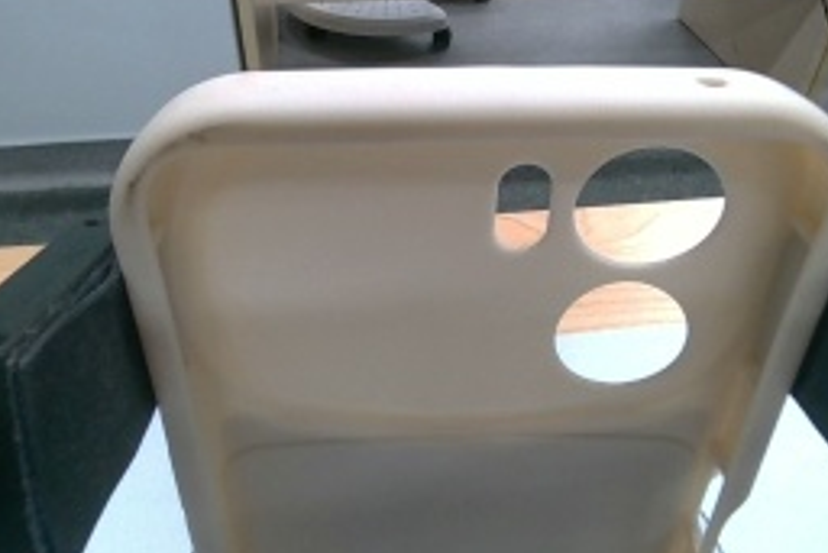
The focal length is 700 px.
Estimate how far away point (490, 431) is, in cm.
9.3
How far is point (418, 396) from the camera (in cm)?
8.9
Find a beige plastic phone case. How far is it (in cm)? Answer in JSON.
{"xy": [396, 444], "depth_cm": 9.3}
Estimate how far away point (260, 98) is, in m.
0.07
